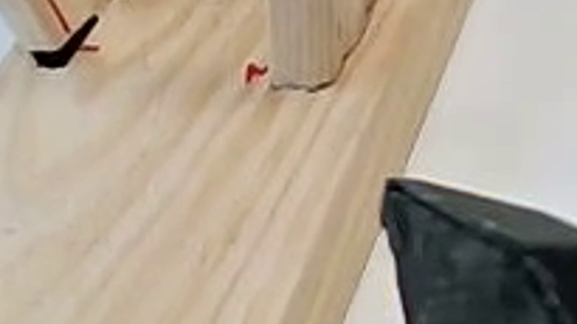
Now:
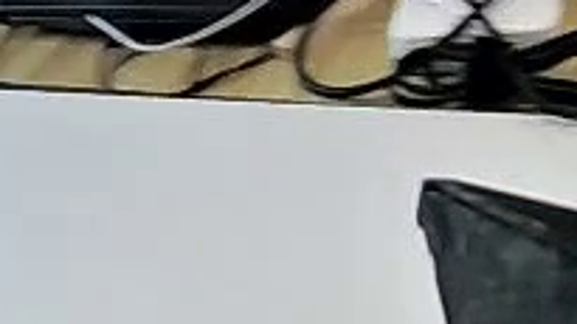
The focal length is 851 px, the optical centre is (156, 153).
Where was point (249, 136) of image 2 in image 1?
out of view
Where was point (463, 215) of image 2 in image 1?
on the gripper
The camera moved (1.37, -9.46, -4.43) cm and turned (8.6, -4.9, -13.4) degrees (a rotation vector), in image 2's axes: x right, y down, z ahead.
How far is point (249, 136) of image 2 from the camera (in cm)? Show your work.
Match in image 1: out of view, so can't triangulate
Estimated depth ≈ 49.8 cm
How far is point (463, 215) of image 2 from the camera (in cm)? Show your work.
Match in image 1: it moves with the camera, so can't triangulate
Estimated depth ≈ 8.6 cm
